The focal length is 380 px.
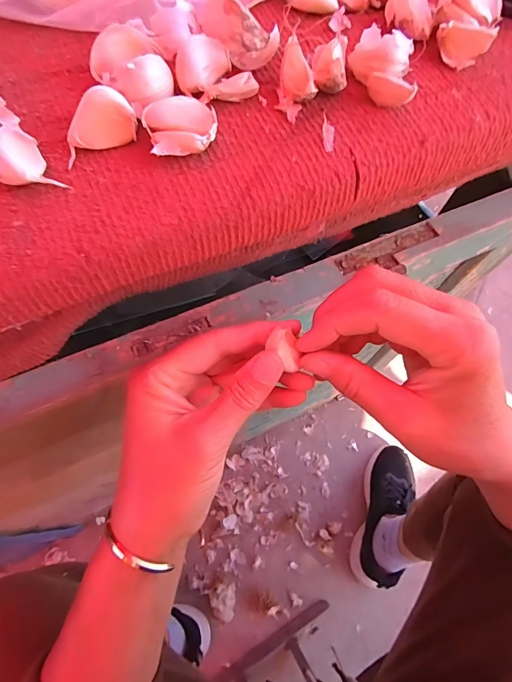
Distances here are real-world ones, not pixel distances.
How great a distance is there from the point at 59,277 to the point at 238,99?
12.5 centimetres

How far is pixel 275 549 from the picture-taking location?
766 mm

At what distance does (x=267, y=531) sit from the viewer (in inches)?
30.66

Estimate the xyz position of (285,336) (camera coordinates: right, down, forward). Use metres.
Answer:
(0.016, -0.002, 0.203)

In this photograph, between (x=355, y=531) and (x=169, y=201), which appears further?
(x=355, y=531)

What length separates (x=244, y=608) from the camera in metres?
0.726

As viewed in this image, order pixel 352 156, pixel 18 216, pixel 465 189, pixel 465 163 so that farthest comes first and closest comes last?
pixel 465 189 > pixel 465 163 > pixel 352 156 > pixel 18 216

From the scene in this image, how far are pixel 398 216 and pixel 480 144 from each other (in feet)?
1.264

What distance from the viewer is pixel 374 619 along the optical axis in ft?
2.393

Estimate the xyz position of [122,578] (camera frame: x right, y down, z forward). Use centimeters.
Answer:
(-7.2, 12.7, 20.4)

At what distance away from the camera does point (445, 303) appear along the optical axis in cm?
19.0

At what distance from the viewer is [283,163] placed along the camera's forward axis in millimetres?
180

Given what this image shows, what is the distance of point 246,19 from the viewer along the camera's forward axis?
0.623 feet

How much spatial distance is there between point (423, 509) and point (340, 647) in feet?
1.261

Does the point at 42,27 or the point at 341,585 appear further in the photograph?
the point at 341,585

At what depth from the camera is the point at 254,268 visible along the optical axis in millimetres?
642

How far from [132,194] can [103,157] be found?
2.6cm

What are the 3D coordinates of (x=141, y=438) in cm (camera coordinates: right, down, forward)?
(-6.0, 5.1, 19.9)

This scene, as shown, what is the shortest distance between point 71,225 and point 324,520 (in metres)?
0.797

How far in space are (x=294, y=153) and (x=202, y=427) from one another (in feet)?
0.470

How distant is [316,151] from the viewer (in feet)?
0.605

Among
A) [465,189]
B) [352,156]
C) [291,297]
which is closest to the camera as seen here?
[352,156]

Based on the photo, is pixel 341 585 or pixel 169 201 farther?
pixel 341 585
